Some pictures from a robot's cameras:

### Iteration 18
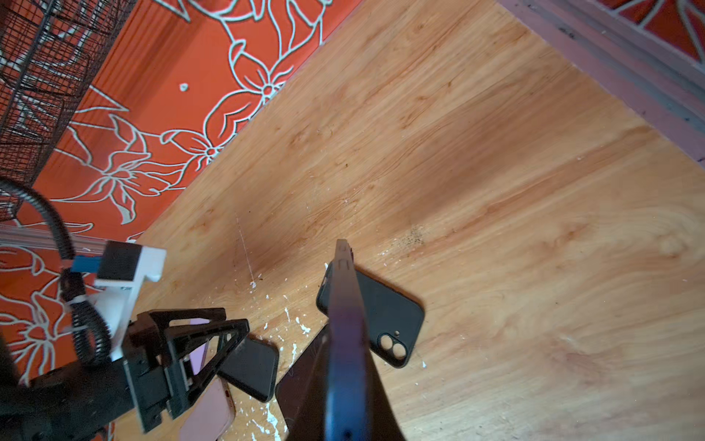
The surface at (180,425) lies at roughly 0.478 m from the camera.
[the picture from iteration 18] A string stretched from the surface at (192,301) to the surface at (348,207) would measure 0.434 m.
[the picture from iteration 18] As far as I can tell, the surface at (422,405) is 0.271 m from the camera.

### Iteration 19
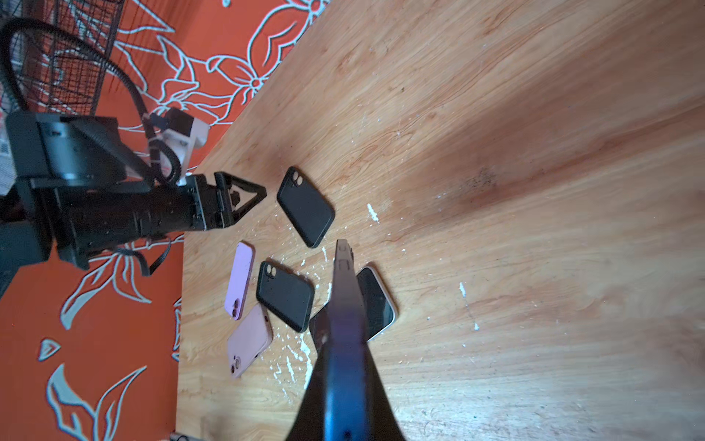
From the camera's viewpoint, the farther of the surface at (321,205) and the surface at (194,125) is the surface at (321,205).

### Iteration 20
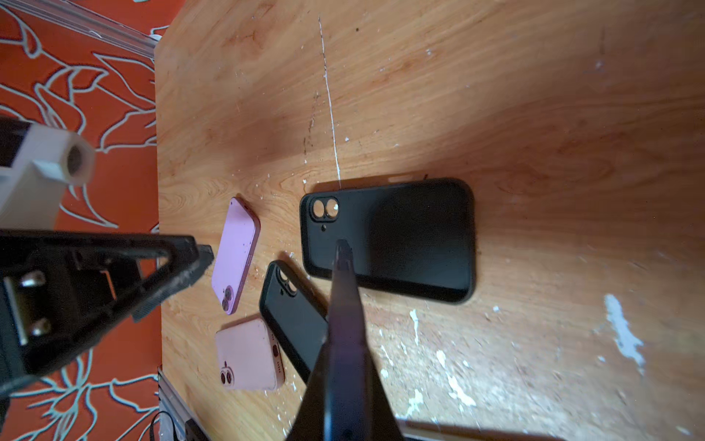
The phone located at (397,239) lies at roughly 0.181 m from the camera.
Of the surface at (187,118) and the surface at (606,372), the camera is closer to the surface at (606,372).
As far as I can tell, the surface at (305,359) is 0.250 m from the camera.
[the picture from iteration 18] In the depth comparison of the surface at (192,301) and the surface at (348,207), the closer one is the surface at (348,207).

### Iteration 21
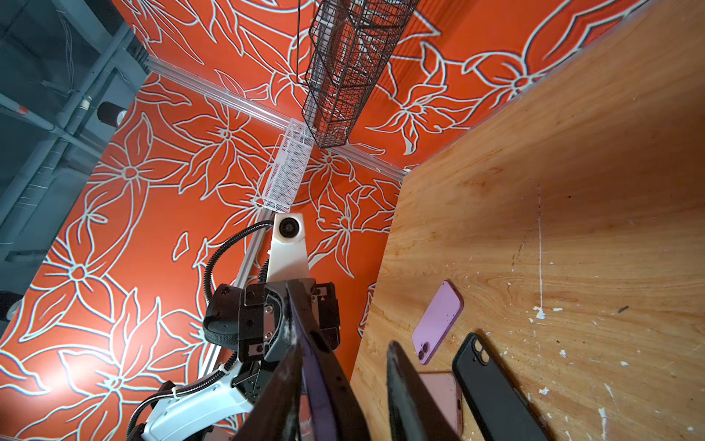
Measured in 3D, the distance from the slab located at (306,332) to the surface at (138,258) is 0.846 m.
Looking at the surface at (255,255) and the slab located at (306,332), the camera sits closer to the slab located at (306,332).
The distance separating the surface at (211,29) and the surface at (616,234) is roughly 0.834 m.

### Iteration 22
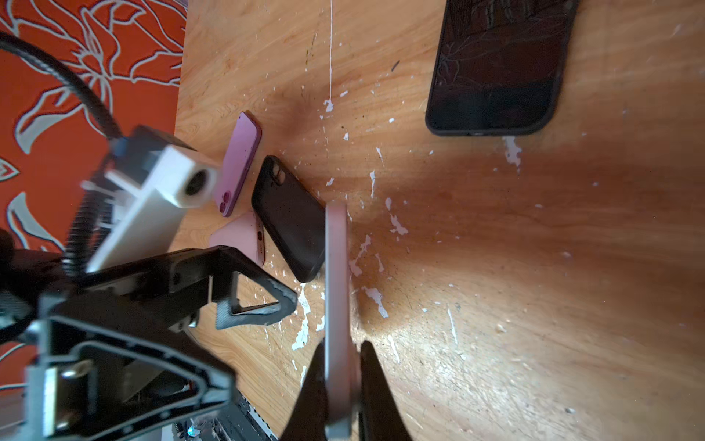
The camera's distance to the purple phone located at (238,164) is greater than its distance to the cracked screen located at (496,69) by 0.221 m.

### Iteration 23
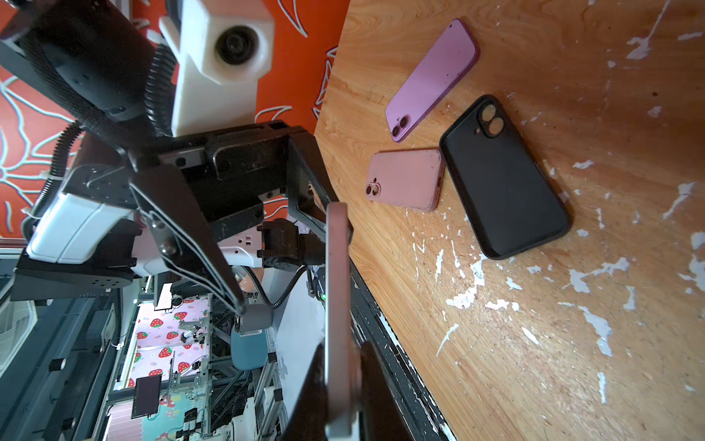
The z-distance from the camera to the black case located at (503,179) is 0.240 m.
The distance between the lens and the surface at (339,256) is 0.080 m.
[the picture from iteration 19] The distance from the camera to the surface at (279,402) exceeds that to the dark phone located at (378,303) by 0.103 m.
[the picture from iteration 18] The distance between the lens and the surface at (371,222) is 0.358 m.
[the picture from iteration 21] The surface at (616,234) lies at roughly 0.256 m from the camera.
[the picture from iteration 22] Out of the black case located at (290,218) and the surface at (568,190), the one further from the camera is the black case located at (290,218).
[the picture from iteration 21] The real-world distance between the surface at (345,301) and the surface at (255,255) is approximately 0.336 m.
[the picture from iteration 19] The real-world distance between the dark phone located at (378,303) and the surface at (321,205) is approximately 0.172 m.
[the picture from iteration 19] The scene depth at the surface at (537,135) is 0.228 m.
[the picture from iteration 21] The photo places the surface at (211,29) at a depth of 0.609 m.
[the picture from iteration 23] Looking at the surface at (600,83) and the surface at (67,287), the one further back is the surface at (67,287).
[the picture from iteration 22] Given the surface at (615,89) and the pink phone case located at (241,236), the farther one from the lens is the pink phone case located at (241,236).
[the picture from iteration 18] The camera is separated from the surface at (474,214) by 0.288 m.
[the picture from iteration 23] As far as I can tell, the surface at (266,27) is 0.119 m from the camera.
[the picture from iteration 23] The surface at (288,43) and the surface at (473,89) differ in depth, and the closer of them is the surface at (473,89).
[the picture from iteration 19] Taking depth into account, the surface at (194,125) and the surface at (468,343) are 0.394 m apart.
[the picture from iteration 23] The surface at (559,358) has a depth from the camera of 0.195 m.
